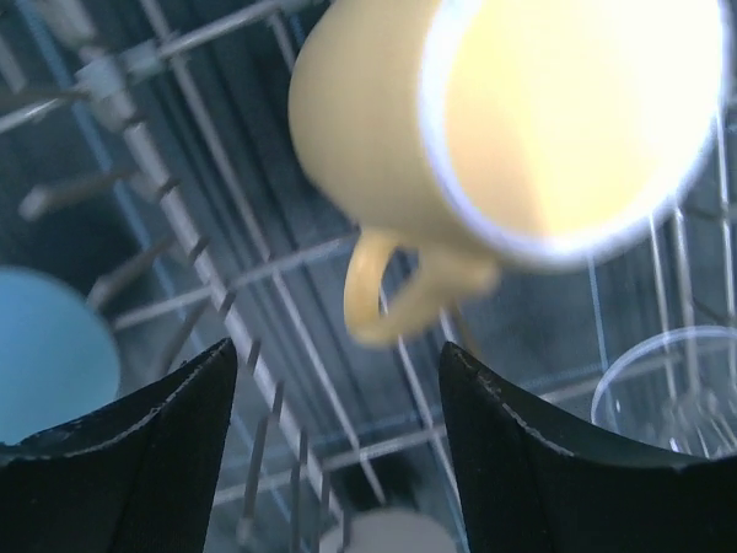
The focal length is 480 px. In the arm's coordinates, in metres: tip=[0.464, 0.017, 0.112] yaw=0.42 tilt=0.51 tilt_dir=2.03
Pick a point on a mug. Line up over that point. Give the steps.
Mug: at (33, 353)
Going straight down, the gripper lands at: (344, 264)
Error right in the picture ≈ -0.114 m
Error up in the picture ≈ -0.016 m
Picture right, in the arm's axes = (cos(yaw), sin(yaw)) = (cos(0.42), sin(0.42)) = (0.913, 0.408)
Picture up, in the arm's axes = (-sin(yaw), cos(yaw)) = (-0.408, 0.913)
Move = error right × picture right + error up × picture up = -0.114 × (0.913, 0.408) + (-0.016) × (-0.408, 0.913) = (-0.098, -0.061) m
Goal = tip + move = (0.464, 0.017) + (-0.098, -0.061) = (0.366, -0.044) m
Length of the move = √((-0.098)² + (-0.061)²) = 0.115 m
Lined up to begin with (within 0.02 m)? 0.115 ≥ 0.02, so no
